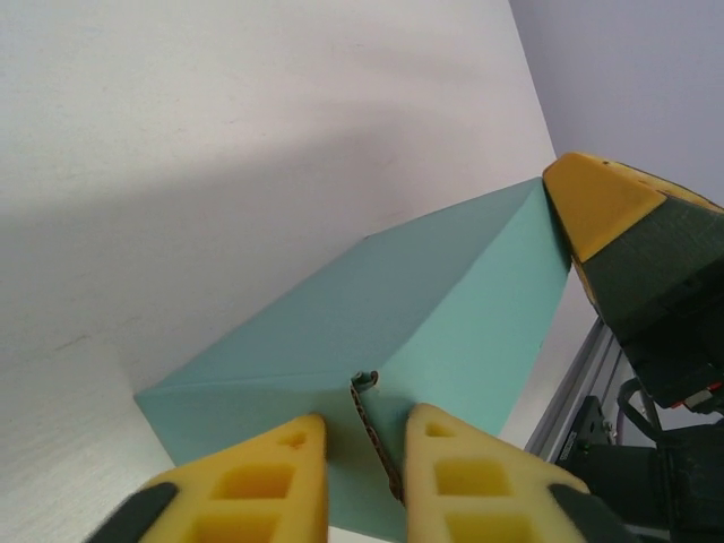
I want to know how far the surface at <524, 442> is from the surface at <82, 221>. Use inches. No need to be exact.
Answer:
13 in or so.
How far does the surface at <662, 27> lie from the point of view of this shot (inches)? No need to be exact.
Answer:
Depth: 18 in.
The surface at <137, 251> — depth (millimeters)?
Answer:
Somewhere near 148 mm.
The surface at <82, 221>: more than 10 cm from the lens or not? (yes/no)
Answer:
yes
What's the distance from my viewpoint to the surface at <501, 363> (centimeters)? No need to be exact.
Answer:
It's roughly 12 cm from the lens.
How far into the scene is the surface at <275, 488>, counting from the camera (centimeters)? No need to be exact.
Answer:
I'd say 7 cm.
